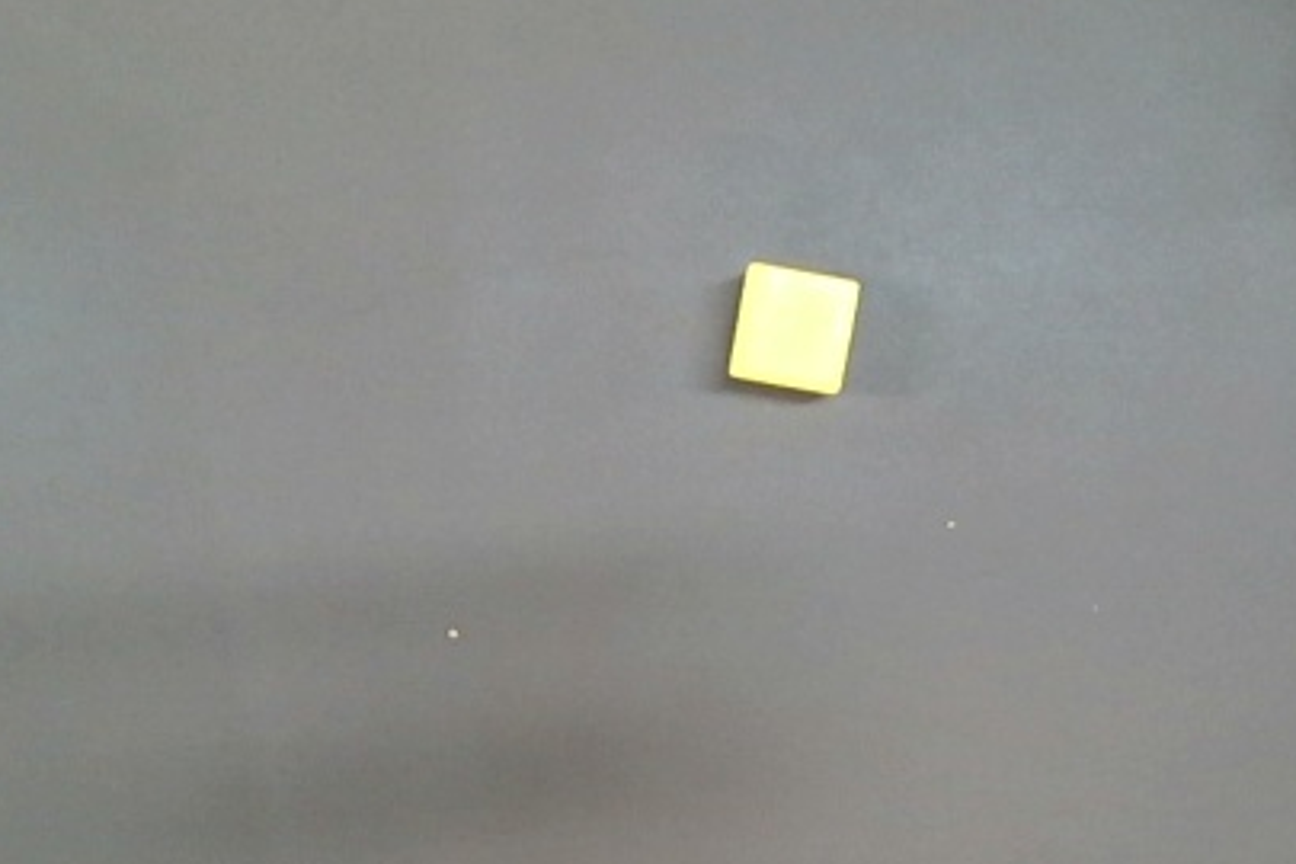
Operator: the yellow block broader than 2.5 cm
Robot: yes
Operator: Depth of the yellow block from the viewer, in cm? Digits only.
Robot: 53.8
